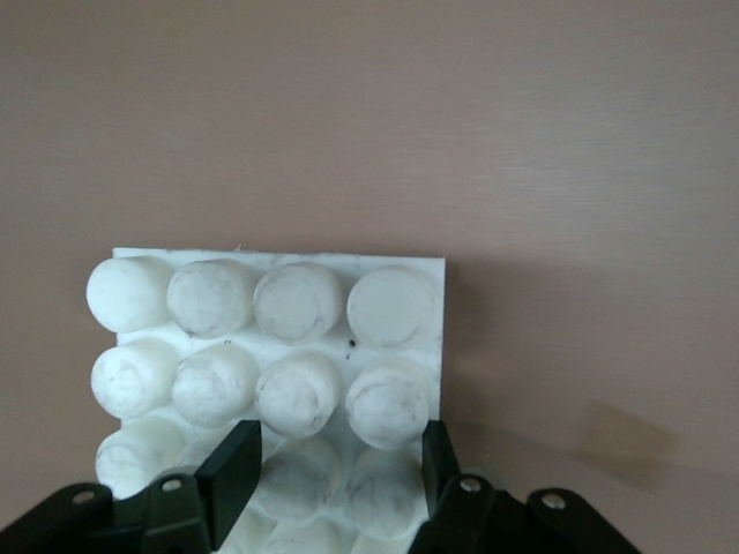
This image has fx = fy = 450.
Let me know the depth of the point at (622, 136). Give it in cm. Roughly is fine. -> 14 centimetres
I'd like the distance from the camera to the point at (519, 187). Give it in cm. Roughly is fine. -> 15 centimetres
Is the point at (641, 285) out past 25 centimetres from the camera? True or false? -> false
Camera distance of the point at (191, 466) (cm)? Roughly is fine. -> 14 centimetres
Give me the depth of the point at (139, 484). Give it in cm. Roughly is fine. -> 15 centimetres
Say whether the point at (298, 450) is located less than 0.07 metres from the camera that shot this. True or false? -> false
